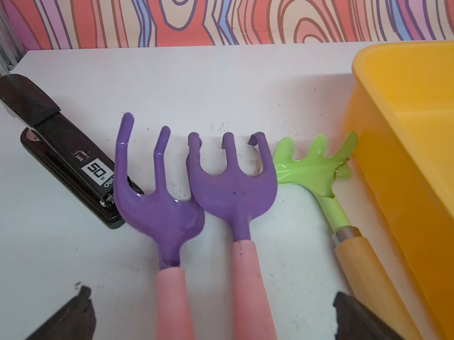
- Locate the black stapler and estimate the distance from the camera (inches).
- (65, 155), 7.4 in
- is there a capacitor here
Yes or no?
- No
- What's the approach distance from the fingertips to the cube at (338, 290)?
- The camera can't see the cube from here.
